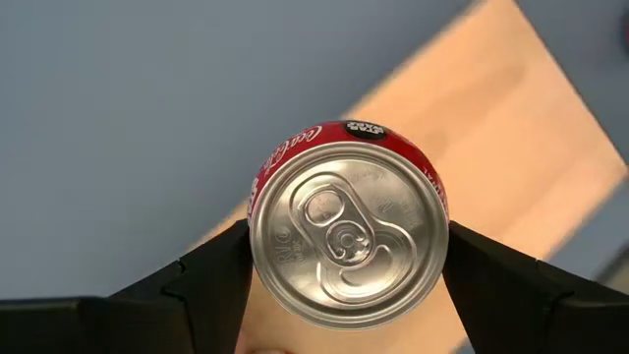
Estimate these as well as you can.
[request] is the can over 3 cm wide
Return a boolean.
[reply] true
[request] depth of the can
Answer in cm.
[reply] 9.1
